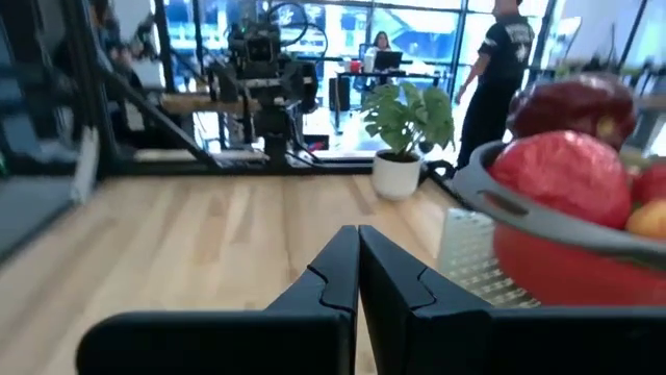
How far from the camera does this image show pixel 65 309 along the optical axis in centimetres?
37.8

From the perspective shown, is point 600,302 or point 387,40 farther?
point 387,40

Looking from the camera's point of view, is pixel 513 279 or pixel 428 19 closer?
pixel 513 279

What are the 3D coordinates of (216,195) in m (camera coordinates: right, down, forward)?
(-0.228, 0.019, 0.675)

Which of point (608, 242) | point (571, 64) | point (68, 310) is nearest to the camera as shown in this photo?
point (608, 242)

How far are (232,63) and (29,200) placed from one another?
1.482 feet

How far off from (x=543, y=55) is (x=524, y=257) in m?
4.570

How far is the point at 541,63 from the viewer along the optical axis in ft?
12.689

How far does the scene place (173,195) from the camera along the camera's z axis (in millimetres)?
661

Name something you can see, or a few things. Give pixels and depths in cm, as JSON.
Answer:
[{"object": "red apple", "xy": [562, 177], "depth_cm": 19.2}]

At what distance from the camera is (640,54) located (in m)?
3.245

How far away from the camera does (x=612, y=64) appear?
3408mm

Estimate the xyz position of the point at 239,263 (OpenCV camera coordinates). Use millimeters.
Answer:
(-128, 108, 473)

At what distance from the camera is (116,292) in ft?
1.340

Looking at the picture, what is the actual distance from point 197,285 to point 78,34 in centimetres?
52.9

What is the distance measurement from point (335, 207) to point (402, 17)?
422.4 cm

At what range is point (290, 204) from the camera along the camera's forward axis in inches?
25.65

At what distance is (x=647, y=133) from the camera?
2.666 meters
